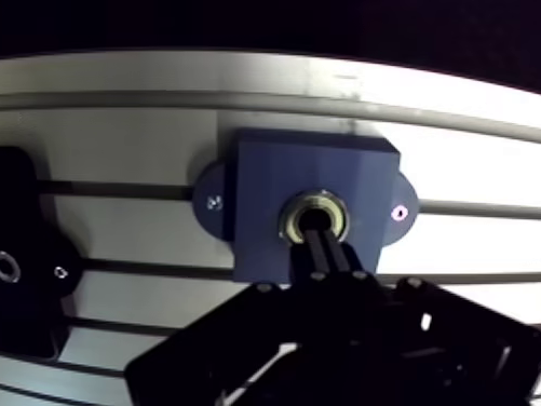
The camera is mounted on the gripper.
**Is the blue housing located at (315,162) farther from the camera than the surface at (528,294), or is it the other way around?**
The surface at (528,294)

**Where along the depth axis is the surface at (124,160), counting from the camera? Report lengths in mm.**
206 millimetres

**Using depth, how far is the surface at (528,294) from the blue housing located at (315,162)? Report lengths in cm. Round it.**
20 centimetres

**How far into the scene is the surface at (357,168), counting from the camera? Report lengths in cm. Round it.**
19 centimetres

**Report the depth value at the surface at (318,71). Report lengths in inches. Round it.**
7 inches

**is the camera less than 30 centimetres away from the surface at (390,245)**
Yes

